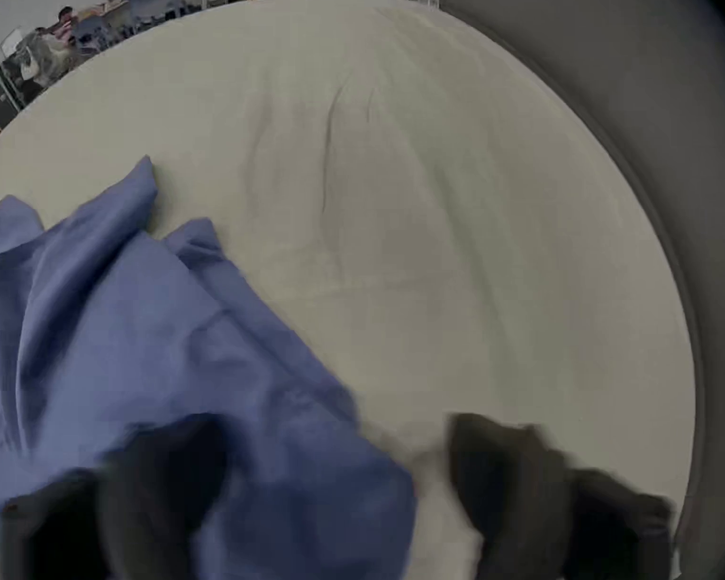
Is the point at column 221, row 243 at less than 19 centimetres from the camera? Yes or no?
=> Yes.
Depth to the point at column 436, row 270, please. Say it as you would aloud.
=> Thirteen centimetres.
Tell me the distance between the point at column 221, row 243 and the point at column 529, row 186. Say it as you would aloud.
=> Twenty-one centimetres.
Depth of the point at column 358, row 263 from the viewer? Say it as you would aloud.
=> Thirteen centimetres.
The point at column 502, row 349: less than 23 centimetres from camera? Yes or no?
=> Yes.
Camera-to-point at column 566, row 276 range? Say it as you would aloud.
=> Fourteen centimetres.
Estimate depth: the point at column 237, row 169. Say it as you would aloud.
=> Thirteen centimetres.
